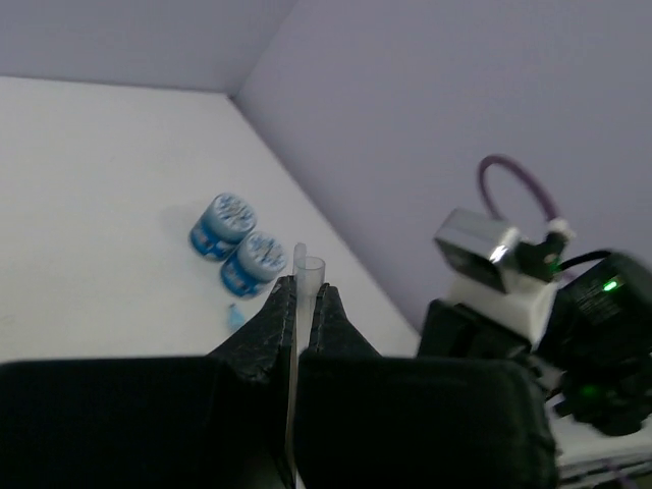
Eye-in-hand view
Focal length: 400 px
Input: How far is point (585, 84) from where the picture was taken? In inches, please. Round it. Write numbers in words.
Output: twenty-three inches
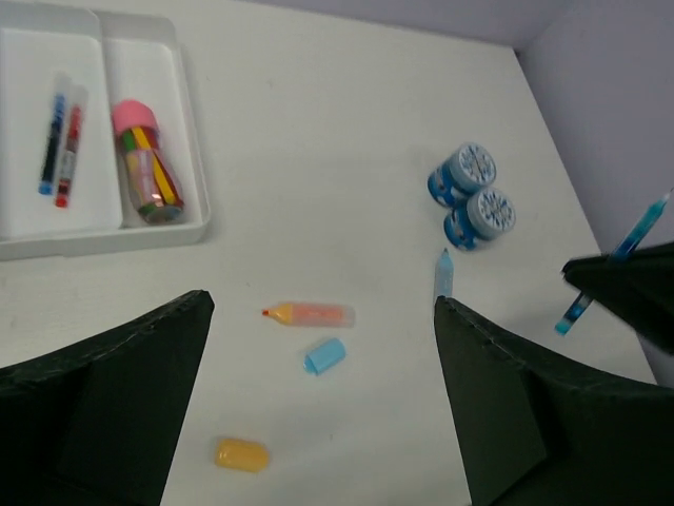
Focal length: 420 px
Input: How far is point (544, 83) from where the picture was taken? In inches, please. Round it. Write numbers in words.
Output: thirty-two inches
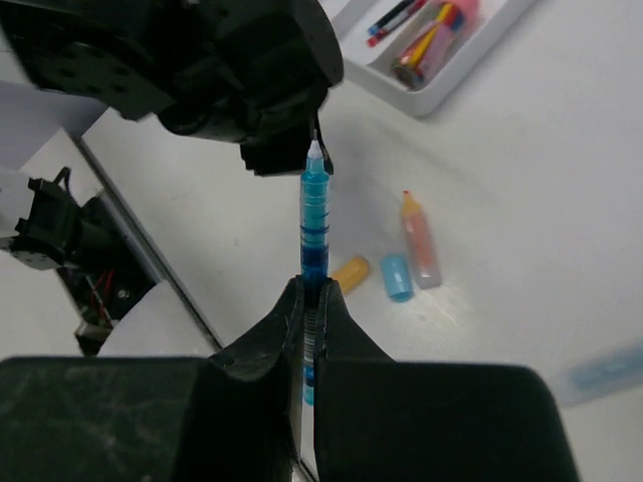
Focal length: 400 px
Input: How far is point (211, 352) from where the picture was taken? In inches, please. Round it. Write numbers in words.
Output: seventeen inches
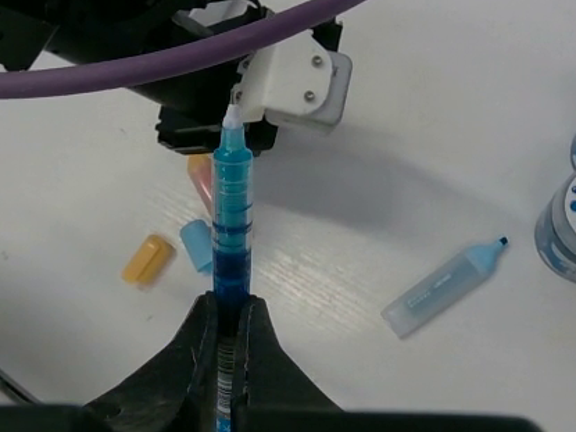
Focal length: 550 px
Input: How far is point (322, 50) from where the picture was taken? In inches, please. Round it. Write numbers in words.
Output: eleven inches
